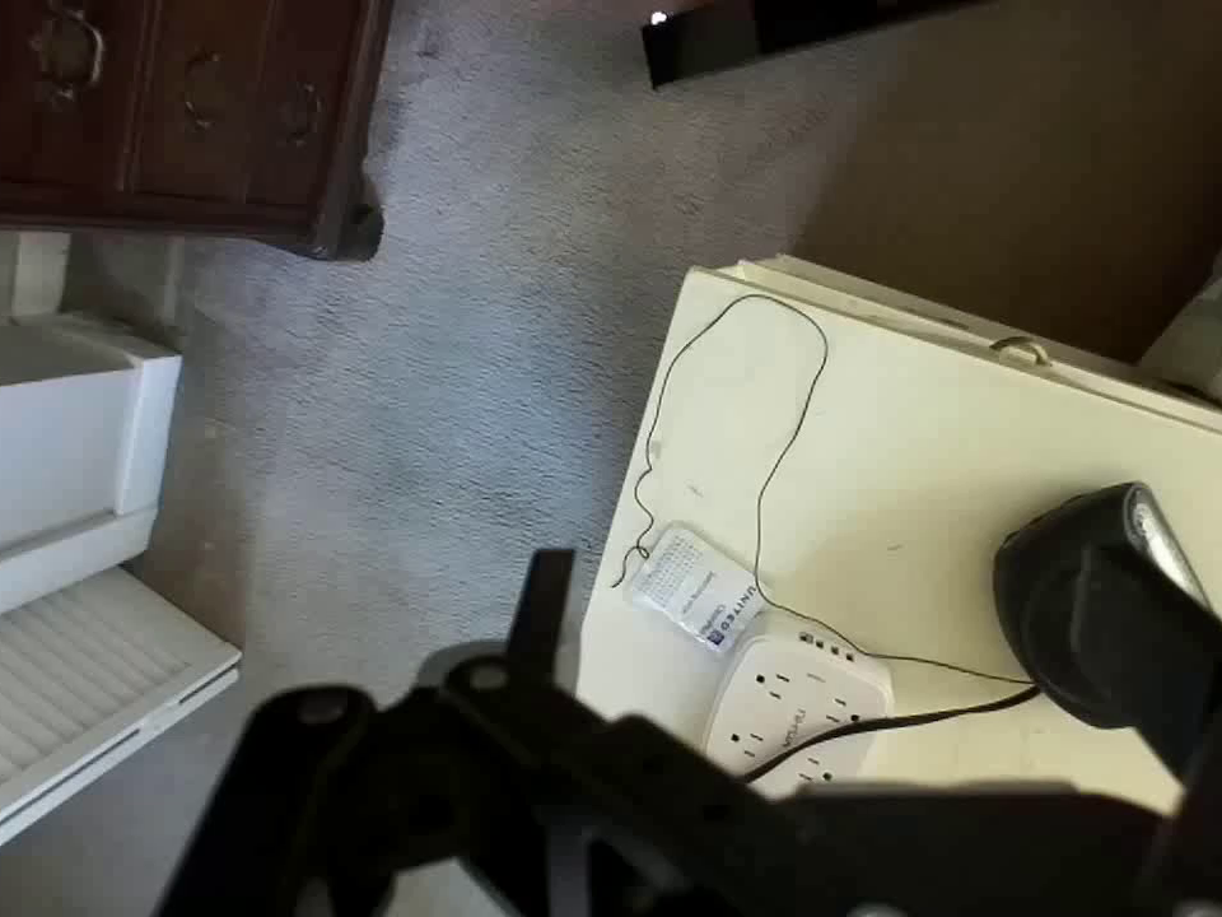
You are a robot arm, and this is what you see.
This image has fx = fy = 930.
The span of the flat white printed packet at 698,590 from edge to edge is 0.077 meters.
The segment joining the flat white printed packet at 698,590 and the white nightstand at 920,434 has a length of 0.173 meters.
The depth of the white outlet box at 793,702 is 0.579 meters.
